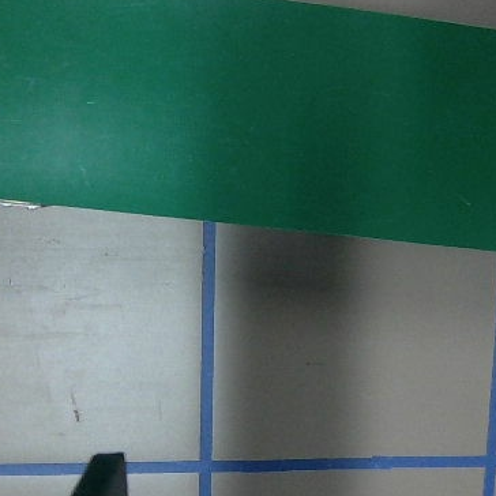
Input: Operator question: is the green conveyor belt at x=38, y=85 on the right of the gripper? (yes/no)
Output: no
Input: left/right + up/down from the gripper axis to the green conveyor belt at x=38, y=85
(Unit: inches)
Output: left 6.2 in, up 5.1 in
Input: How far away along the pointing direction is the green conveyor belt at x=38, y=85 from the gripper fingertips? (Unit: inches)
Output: 10.2 in
